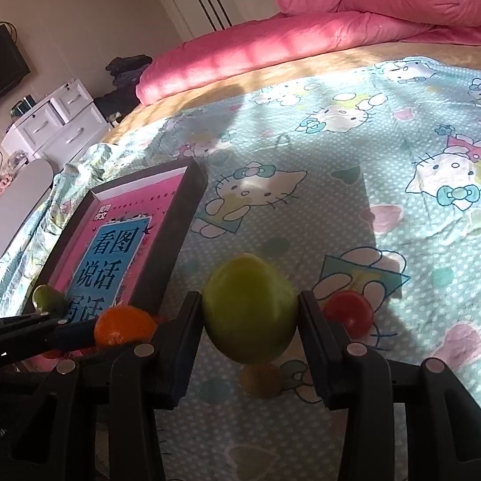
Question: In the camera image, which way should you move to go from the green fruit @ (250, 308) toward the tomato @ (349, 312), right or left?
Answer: right

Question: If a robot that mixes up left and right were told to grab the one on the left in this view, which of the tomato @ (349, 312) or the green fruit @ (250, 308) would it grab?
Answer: the tomato

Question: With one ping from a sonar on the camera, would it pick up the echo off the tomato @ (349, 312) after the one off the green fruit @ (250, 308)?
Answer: yes

